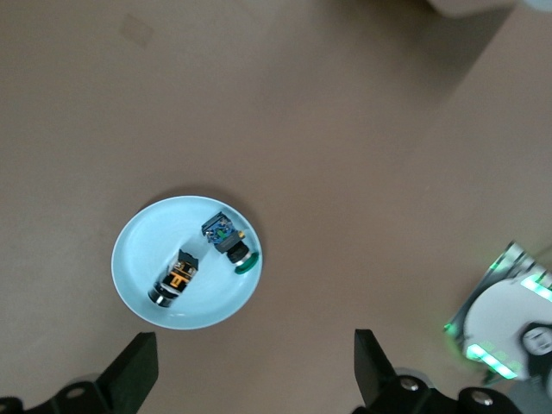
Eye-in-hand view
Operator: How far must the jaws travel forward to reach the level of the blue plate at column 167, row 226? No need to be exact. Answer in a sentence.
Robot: Depth-wise, along the approach, the blue plate at column 167, row 226 lies in front of the fingers by 259 mm.
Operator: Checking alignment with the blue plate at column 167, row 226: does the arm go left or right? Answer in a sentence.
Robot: To line up with the blue plate at column 167, row 226, the gripper must shift left.
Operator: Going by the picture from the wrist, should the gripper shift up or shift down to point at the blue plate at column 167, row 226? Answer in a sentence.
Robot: Aiming the end effector at the blue plate at column 167, row 226 requires, in the camera image, a move up.
